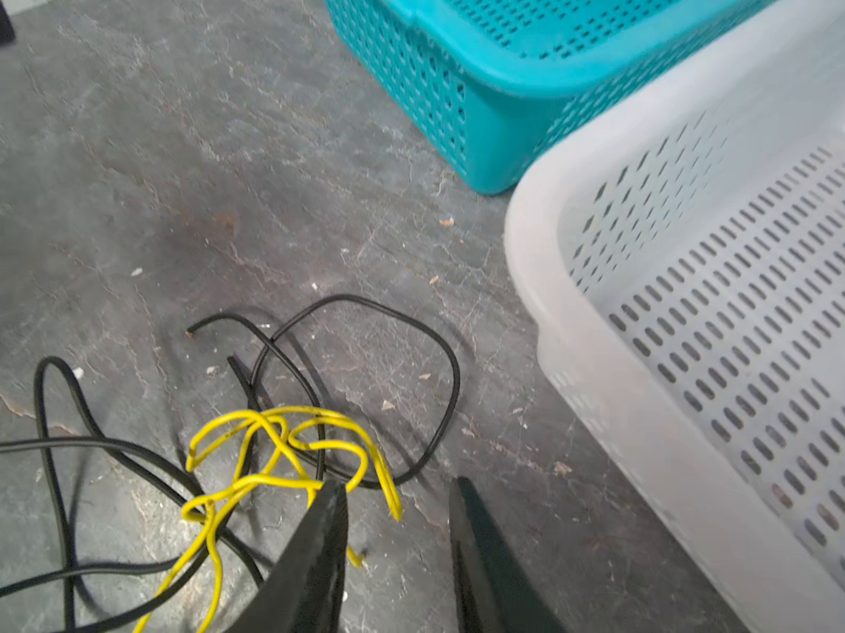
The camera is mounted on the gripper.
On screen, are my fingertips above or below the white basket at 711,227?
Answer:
Below.
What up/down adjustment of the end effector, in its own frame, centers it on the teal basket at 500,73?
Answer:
Up: 9.8 cm.
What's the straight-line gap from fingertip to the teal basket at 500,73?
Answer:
13.0 cm.
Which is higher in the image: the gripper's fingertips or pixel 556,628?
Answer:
The gripper's fingertips.
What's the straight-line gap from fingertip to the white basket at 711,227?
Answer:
24.0 cm.
